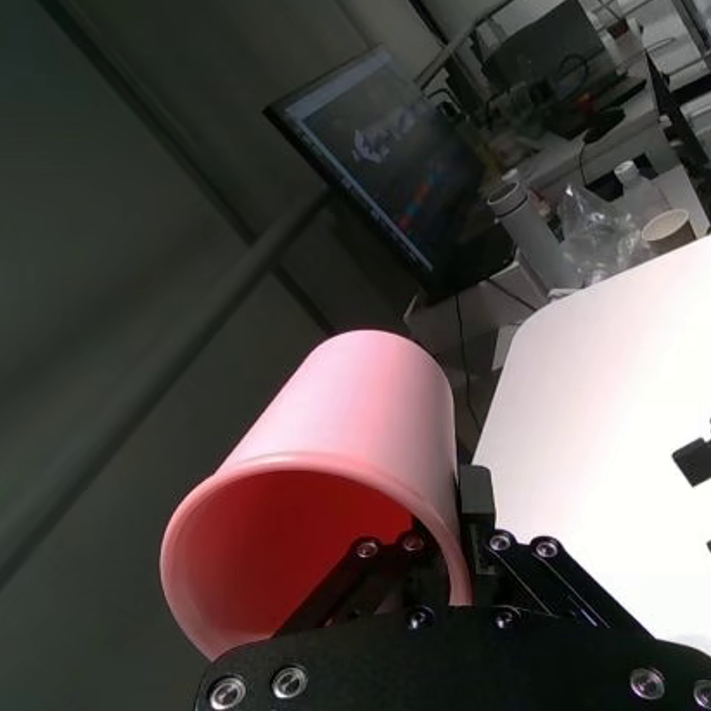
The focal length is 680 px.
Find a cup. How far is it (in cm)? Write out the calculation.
Pixel: (668, 230)
Opposite edges: (643, 240), (688, 223)
Span in pixels = sqrt((688 - 643)^2 + (240 - 223)^2) = 48 px
Actual span: about 6.7 cm
Distance = focal length * actual span / span in pixels = 680 * 6.7 / 48 = 94.9 cm
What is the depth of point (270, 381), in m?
1.258
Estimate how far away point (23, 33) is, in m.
1.140
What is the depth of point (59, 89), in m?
1.158
